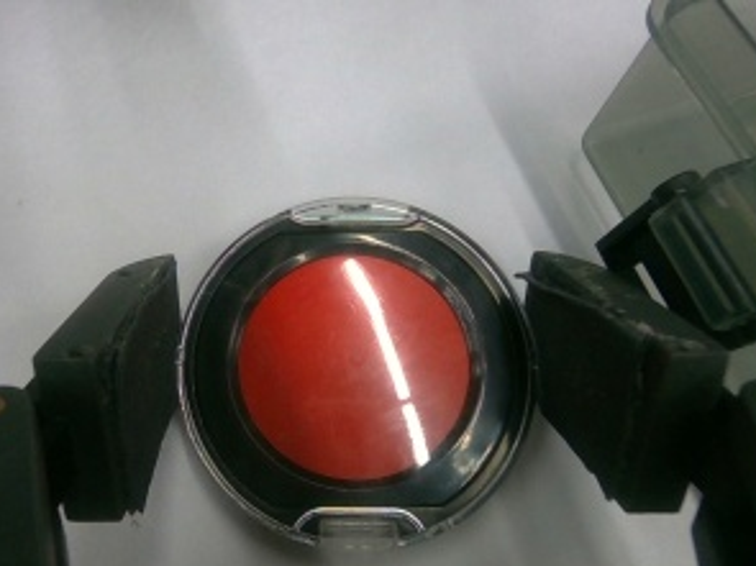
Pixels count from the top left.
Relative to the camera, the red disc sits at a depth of 0.094 meters.
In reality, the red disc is 0.039 meters wide.
